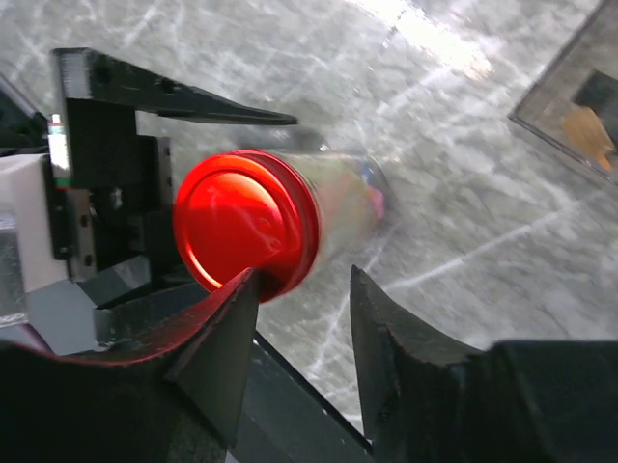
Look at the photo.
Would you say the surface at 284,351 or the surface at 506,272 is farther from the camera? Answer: the surface at 284,351
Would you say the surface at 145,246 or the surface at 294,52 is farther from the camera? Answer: the surface at 294,52
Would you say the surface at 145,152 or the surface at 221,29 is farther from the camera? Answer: the surface at 221,29
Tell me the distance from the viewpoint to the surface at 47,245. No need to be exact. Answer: 0.17m
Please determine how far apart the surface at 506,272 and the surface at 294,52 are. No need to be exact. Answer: 0.20m
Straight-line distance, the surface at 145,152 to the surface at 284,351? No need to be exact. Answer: 0.18m
